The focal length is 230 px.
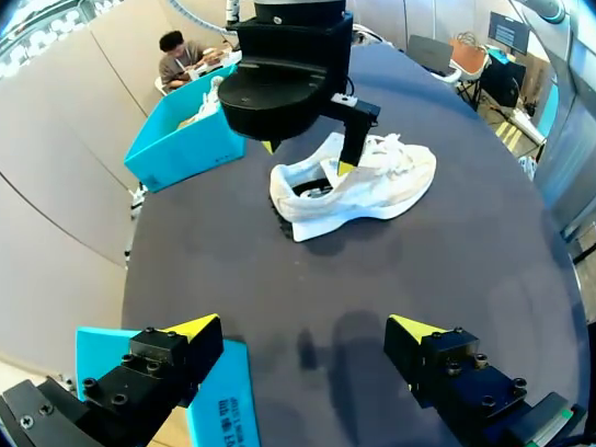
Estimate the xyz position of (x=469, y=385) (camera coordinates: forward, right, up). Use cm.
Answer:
(4.2, 5.1, -4.8)

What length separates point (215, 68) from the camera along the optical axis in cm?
140.7

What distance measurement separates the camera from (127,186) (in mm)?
1741

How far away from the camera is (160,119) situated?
63.9cm

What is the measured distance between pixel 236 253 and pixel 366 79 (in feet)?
2.12

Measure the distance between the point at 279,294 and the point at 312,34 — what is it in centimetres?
32.6

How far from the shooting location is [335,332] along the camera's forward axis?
292 mm

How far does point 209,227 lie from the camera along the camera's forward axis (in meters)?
0.45

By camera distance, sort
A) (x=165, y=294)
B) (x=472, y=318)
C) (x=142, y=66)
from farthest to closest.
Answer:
(x=142, y=66) → (x=165, y=294) → (x=472, y=318)

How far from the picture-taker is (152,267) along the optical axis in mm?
435

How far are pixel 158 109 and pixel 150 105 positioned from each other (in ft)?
6.56

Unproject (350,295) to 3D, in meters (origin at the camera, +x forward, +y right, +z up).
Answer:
(0.315, 0.074, -0.102)

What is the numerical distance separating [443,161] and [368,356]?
0.39 meters

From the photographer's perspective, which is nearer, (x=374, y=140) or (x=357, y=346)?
(x=357, y=346)

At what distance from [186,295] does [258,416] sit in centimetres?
24.7

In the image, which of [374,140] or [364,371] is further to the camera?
[374,140]

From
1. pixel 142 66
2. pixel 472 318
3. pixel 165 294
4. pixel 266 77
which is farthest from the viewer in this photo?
pixel 142 66

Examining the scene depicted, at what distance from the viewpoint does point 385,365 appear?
0.25 metres

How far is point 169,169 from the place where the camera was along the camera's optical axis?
0.51 metres

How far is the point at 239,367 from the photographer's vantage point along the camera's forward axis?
0.881 feet

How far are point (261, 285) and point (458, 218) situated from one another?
1.146ft

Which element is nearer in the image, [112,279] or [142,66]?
[112,279]

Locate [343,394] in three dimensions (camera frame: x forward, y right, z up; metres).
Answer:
(0.243, 0.059, -0.228)
